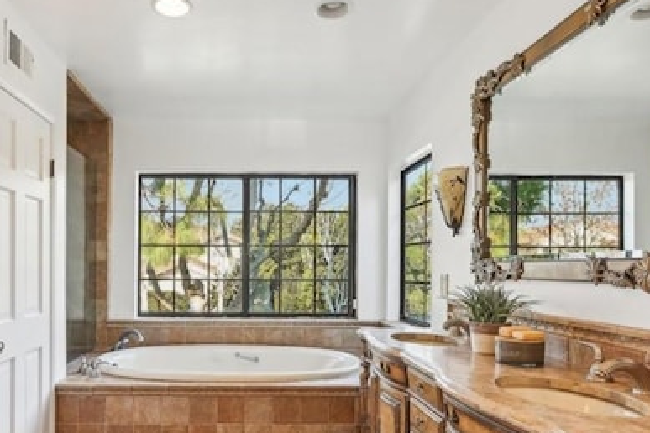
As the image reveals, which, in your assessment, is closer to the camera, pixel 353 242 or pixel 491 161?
pixel 491 161

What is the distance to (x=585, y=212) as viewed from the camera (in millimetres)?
1714

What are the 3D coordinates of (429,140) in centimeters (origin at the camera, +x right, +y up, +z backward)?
(62, 45, -307)

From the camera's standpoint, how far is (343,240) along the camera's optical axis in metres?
3.97

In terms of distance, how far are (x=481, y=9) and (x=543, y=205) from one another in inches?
38.8

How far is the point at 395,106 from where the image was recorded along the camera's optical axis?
368 cm

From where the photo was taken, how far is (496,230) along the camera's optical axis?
2.20 m

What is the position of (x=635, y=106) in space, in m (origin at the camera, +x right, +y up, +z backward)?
(0.89, 0.31, -1.55)

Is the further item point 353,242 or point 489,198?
point 353,242

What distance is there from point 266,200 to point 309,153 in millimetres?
516

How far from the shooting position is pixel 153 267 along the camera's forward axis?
12.1ft

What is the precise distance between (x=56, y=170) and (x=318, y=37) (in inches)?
62.3

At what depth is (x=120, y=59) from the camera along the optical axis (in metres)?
2.67

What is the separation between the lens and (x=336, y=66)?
9.58 ft

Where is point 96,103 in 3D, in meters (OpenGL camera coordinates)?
(-1.63, 0.80, -3.28)

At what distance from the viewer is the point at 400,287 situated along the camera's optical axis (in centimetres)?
379

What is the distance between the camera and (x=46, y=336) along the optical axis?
2.34m

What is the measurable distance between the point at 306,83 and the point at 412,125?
2.57ft

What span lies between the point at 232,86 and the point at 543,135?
76.2 inches

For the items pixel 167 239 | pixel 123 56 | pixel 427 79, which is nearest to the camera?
pixel 123 56

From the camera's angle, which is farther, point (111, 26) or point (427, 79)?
point (427, 79)

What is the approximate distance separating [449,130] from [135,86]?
1.97 m

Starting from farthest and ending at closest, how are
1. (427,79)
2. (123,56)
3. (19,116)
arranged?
(427,79) → (123,56) → (19,116)
